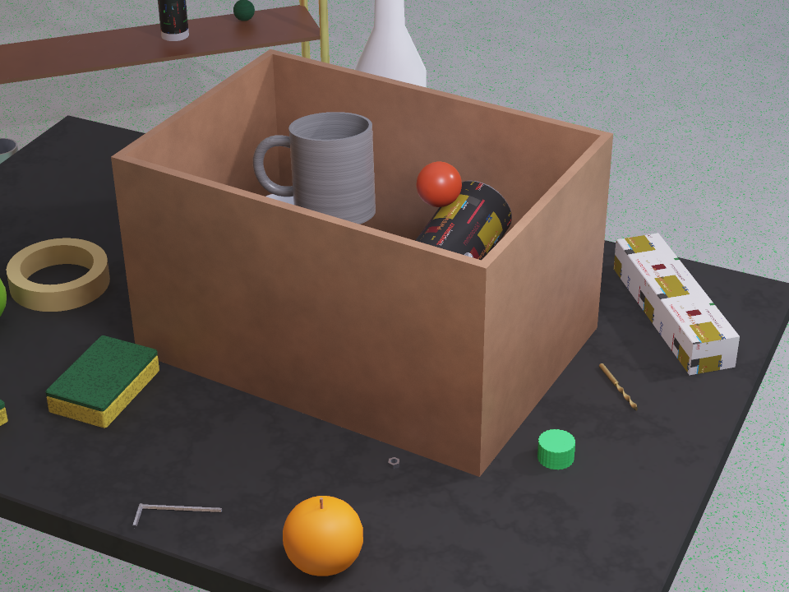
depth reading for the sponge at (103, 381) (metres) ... 1.41
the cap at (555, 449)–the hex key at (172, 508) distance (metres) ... 0.34
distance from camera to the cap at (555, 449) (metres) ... 1.33
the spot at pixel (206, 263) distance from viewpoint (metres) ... 1.37
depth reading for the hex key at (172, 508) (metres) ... 1.30
